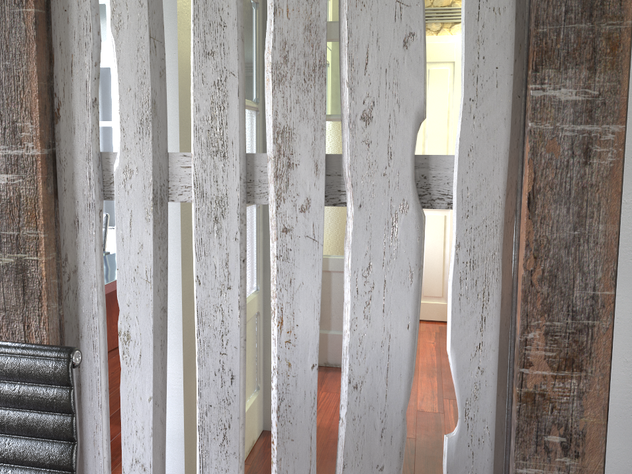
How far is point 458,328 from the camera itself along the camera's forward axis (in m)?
1.30

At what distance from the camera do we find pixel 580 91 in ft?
3.76

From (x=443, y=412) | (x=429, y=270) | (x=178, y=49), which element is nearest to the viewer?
(x=178, y=49)

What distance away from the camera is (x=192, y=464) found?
185 centimetres

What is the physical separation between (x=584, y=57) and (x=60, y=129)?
1.18m

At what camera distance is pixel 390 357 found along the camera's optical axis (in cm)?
134

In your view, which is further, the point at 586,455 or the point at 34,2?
the point at 34,2

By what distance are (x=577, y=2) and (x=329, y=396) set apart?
268cm

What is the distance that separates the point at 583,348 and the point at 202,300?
846 mm

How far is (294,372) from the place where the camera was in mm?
1390

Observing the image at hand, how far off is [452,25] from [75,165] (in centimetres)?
379

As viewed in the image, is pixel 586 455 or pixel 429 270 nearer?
pixel 586 455

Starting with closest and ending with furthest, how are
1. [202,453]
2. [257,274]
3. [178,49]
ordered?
[202,453]
[178,49]
[257,274]

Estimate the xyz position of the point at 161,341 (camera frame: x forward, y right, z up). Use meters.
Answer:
(1.46, -0.38, -0.26)

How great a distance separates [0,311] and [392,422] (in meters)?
1.00

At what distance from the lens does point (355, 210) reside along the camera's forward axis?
1308 mm

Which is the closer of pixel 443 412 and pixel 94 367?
pixel 94 367

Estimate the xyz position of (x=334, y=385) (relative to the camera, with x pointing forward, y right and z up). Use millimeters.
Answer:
(3543, 110, -885)

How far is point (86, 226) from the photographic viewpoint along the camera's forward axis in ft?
4.71

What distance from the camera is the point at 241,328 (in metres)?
1.41

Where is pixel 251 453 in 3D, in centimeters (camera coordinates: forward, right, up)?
(276, -30, -100)

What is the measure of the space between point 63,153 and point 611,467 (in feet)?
4.65

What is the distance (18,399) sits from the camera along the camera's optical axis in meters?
1.13
